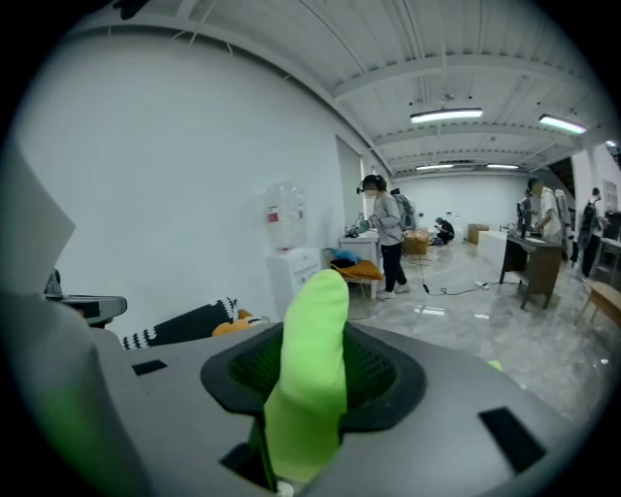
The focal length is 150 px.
Relative to the camera, the green pillow seen at x=315, y=360 sits at a depth of 9.0 cm.
Between the green pillow seen at x=315, y=360 and the spot at x=196, y=211, the distance is 95.0 cm.
Of the spot at x=263, y=269 and the spot at x=448, y=211, the lower depth value goes to the spot at x=263, y=269.
The spot at x=196, y=211 lies at roughly 68.5 cm from the camera.
Between the spot at x=264, y=174 and the spot at x=389, y=210, the one closer to the camera is the spot at x=264, y=174.
